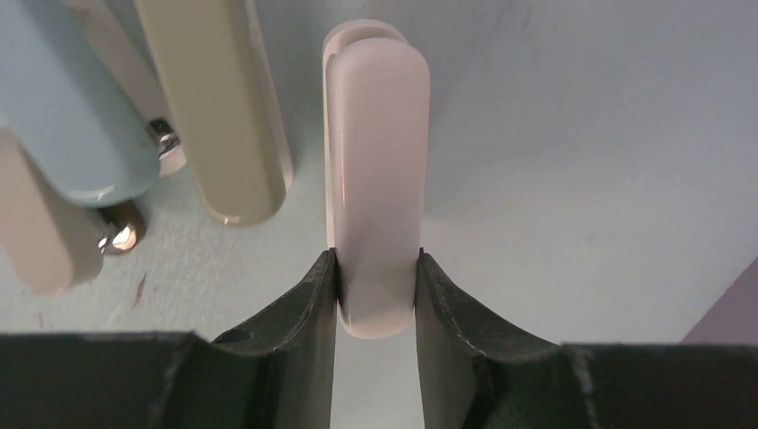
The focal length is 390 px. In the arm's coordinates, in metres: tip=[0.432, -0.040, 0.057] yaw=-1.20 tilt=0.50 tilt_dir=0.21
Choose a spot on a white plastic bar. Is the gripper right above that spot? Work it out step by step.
White plastic bar: at (375, 134)
Going straight down, the gripper lands at: (378, 258)
Error right in the image ≈ -0.002 m
Error up in the image ≈ 0.052 m
Image right, in the arm's axes = (cos(yaw), sin(yaw)) = (cos(-1.20), sin(-1.20)) = (0.362, -0.932)
Image up, in the arm's axes = (-sin(yaw), cos(yaw)) = (0.932, 0.362)
Move = error right × image right + error up × image up = -0.002 × (0.362, -0.932) + 0.052 × (0.932, 0.362) = (0.048, 0.021) m
Target = tip + move = (0.432, -0.040) + (0.048, 0.021) = (0.480, -0.019) m
Distance to move = √(0.048² + 0.021²) = 0.052 m
Lined up (within 0.02 m)? 0.052 ≥ 0.02, so no
